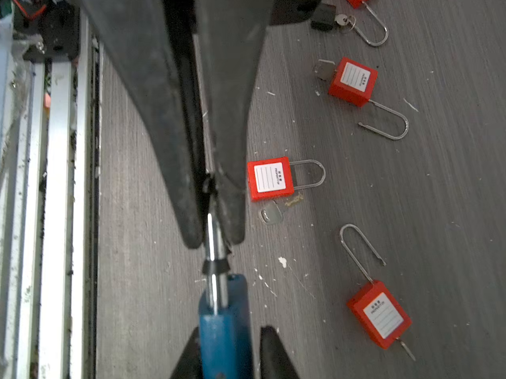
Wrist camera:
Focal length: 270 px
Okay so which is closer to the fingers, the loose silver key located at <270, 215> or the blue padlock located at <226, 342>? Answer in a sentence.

Closest is the blue padlock.

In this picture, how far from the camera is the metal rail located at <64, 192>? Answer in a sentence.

I'd say 28.8 centimeters.

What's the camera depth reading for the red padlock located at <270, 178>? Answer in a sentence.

It's about 28.3 centimeters away.

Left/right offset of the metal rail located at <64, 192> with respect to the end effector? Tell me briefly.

18.0 centimeters to the left, more or less.

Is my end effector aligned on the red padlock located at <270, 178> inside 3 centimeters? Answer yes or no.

no

